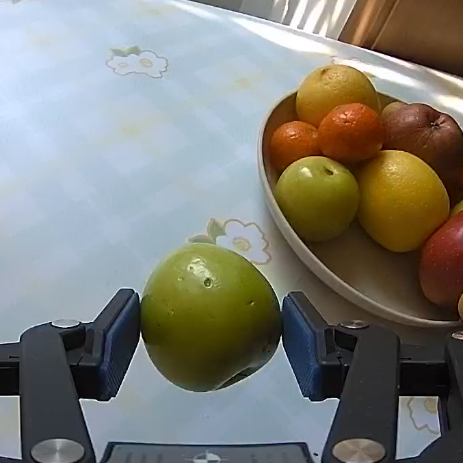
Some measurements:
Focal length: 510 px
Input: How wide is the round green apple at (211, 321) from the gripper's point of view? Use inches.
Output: roughly 1.6 inches
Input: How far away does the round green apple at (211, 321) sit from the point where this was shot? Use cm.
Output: Approximately 13.3 centimetres.
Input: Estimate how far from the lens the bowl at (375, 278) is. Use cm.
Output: About 28.9 centimetres.
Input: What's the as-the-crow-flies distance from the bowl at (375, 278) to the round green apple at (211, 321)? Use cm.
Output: Roughly 18.6 centimetres in a straight line.
